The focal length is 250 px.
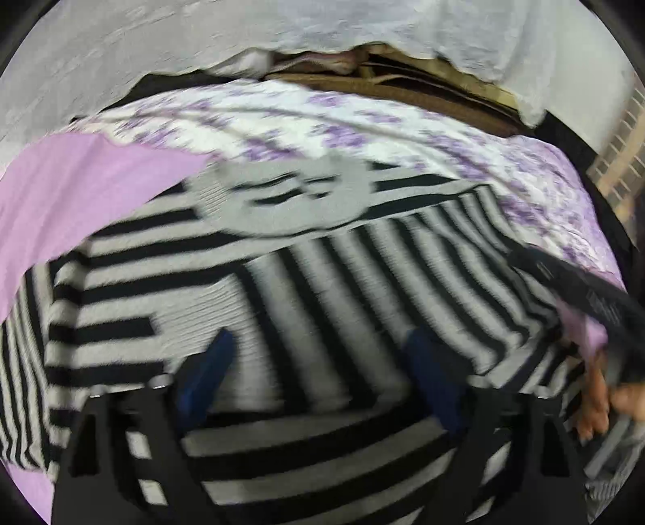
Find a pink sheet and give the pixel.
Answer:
(80, 190)

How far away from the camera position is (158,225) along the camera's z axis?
15.9 centimetres

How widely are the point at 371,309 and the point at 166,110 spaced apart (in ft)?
1.214

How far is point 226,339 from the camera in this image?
11.1cm

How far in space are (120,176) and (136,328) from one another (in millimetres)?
189

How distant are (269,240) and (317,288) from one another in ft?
0.159

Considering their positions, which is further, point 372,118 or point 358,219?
point 372,118

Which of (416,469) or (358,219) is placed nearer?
(416,469)

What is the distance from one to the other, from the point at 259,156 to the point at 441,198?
184 millimetres

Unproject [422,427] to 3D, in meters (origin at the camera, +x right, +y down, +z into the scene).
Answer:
(0.054, 0.088, 0.104)

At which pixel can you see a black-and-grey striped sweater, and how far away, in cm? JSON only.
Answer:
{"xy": [169, 291], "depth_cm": 13.5}

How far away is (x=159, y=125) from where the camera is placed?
24.5 cm

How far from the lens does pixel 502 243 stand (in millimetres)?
187

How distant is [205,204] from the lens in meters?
0.178

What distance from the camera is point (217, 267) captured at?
0.492 feet

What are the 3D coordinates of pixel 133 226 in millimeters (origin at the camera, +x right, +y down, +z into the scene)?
(-150, -29, 155)

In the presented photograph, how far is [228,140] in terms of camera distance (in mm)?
233

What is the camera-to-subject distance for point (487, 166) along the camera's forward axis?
0.260 metres

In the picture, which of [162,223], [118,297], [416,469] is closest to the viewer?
[416,469]
